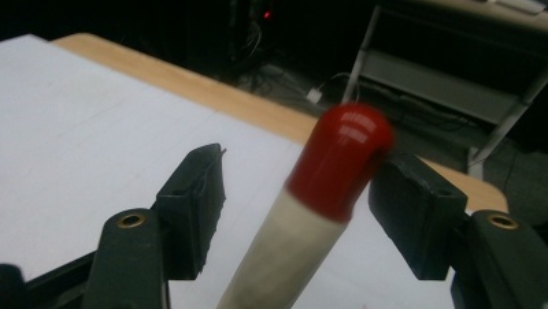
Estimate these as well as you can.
- Which object has the greater depth, point (103, 111) or the glossy red cap @ (343, 157)?
- Point (103, 111)
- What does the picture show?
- It shows a whitish stick-like object with a rounded red tip between the black jaws of a gripper, above a white-covered table.
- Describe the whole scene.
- A pale cylindrical object with a glossy, rounded red end stands between two dark gripper jaws. Beneath it is a table with a white surface and a wood-coloured edge. The background is dim, with cables, a small red light and another table or stand.
